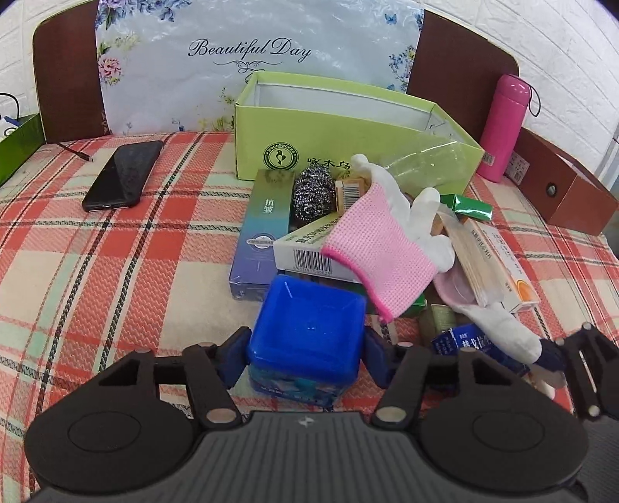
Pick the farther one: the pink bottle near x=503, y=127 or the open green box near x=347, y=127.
the pink bottle
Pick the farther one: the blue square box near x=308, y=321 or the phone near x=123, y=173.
the phone
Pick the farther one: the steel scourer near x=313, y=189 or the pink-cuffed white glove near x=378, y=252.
the steel scourer
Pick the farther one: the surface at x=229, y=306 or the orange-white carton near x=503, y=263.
the orange-white carton near x=503, y=263
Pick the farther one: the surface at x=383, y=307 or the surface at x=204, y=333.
the surface at x=204, y=333
